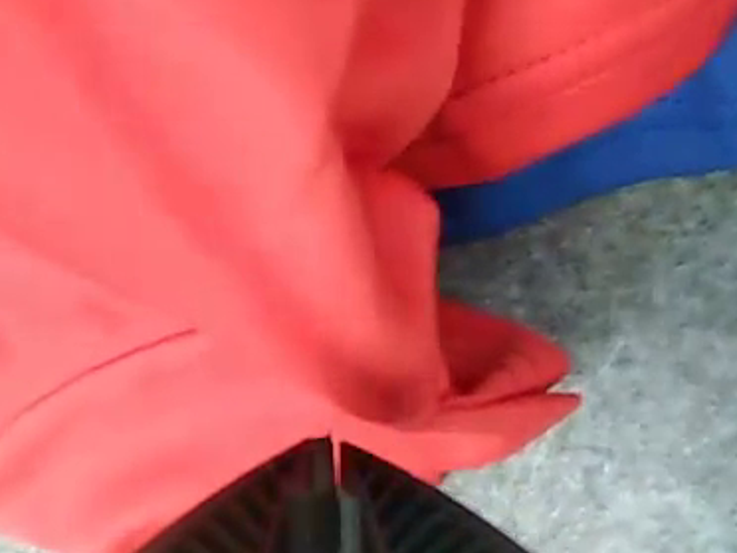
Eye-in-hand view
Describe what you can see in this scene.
A rumpled piece of red fabric fills most of the view, with some blue material showing beside it at the upper right. Both rest on a grey surface. The black tips of a gripper show at the bottom edge.
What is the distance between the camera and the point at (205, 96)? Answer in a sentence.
The distance between the lens and the point at (205, 96) is 2.9 inches.
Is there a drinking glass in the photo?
No, there isn't.
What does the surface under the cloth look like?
It is grey with a mottled, speckled look.
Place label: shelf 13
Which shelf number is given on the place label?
Shelf 13
